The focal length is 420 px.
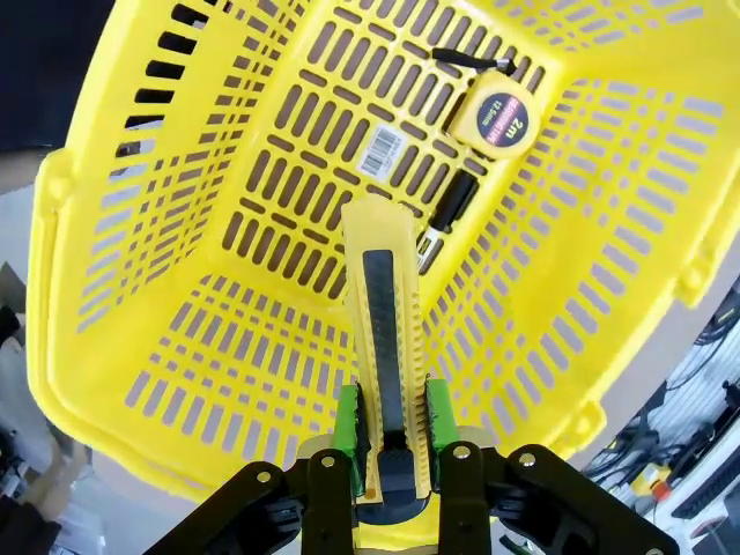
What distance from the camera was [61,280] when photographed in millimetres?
143

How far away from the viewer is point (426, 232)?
319 mm

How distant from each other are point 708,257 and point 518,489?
135 mm

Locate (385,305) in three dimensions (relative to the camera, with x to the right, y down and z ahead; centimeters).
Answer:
(0.5, 0.8, 12.2)

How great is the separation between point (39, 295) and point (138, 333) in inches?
3.79

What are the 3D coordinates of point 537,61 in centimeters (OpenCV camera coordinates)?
(13.0, -16.6, 27.1)

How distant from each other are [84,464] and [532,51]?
2.34 meters

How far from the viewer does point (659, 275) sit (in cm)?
15.7

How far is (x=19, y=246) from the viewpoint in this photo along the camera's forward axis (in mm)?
1224

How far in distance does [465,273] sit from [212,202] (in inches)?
7.78

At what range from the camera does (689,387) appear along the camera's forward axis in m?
0.62

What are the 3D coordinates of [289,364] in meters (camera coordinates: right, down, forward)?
(-0.054, 0.060, 0.285)

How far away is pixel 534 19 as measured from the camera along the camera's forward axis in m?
0.23

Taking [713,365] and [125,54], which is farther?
[713,365]

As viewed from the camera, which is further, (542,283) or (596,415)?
(542,283)

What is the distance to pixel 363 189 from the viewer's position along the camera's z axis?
1.015 feet

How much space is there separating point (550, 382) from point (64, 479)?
218.4cm

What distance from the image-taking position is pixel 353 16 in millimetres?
258

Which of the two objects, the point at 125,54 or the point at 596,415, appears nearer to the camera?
the point at 125,54

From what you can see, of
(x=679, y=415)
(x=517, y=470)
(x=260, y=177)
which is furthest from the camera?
(x=679, y=415)

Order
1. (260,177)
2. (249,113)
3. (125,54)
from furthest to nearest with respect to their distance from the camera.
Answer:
(260,177), (249,113), (125,54)

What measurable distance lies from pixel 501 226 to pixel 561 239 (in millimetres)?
69

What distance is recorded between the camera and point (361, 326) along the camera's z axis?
0.413ft
